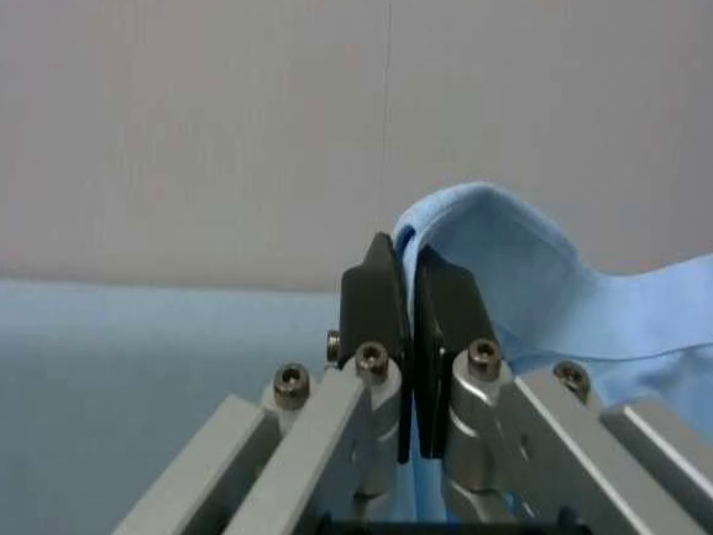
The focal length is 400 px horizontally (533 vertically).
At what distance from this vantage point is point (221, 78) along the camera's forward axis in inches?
21.52

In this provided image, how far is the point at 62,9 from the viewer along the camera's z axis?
1.675ft

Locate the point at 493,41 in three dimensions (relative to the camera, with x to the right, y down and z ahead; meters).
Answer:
(0.191, -0.236, 0.551)

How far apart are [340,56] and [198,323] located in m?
0.346

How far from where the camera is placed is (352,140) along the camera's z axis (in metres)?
0.581

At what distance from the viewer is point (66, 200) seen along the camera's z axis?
1.912 feet

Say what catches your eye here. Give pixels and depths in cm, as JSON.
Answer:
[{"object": "shirt", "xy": [499, 262], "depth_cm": 16.2}]

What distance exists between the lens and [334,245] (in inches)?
24.68

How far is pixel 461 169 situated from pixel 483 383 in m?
0.547

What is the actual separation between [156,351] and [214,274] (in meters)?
0.123

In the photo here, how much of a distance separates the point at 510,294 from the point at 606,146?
21.83 inches

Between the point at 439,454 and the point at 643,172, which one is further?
the point at 643,172

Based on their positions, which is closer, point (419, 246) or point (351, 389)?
point (351, 389)

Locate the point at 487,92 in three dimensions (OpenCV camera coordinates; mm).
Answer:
(188, -189, 571)

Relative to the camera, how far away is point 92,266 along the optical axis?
61.5 cm

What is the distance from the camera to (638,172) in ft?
2.018

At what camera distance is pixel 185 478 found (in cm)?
6.4

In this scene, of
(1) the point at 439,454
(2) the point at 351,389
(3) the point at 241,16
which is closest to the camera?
(2) the point at 351,389
